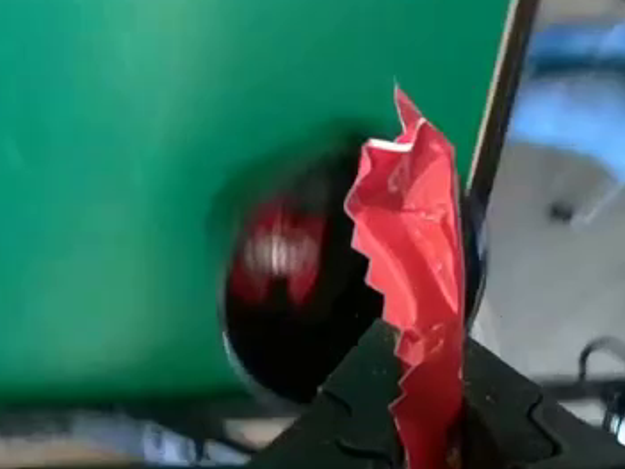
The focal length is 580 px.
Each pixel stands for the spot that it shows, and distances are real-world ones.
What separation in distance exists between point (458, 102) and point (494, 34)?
0.055 meters

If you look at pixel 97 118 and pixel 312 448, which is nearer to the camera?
pixel 312 448

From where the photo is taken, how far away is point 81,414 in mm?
355

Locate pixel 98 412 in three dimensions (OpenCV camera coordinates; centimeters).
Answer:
(-12.9, 10.8, 35.9)

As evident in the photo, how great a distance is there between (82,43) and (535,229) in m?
1.444

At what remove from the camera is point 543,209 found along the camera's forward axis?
1547mm

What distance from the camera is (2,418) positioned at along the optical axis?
0.345m

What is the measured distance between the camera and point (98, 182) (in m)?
0.340

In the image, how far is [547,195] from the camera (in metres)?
1.539

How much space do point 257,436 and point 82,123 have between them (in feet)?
0.742

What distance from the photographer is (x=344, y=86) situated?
37.9 cm

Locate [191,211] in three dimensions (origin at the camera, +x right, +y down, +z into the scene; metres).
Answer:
(-0.074, -0.014, 0.365)

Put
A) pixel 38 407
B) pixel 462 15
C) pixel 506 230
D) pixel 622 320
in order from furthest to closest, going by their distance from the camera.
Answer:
pixel 622 320, pixel 506 230, pixel 462 15, pixel 38 407

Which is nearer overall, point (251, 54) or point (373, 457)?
point (373, 457)

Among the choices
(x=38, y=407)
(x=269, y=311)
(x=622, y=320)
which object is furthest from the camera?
(x=622, y=320)

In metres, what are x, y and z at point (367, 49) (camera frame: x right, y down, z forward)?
(0.037, -0.121, 0.378)

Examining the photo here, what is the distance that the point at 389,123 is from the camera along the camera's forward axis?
1.307 ft

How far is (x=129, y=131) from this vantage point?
0.339 metres

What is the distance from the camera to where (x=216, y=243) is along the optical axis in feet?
1.236

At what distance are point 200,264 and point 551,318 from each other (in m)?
1.562

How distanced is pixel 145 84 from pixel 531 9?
28.0 centimetres

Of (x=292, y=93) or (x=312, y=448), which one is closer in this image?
(x=312, y=448)

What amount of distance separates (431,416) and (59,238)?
31.1 cm
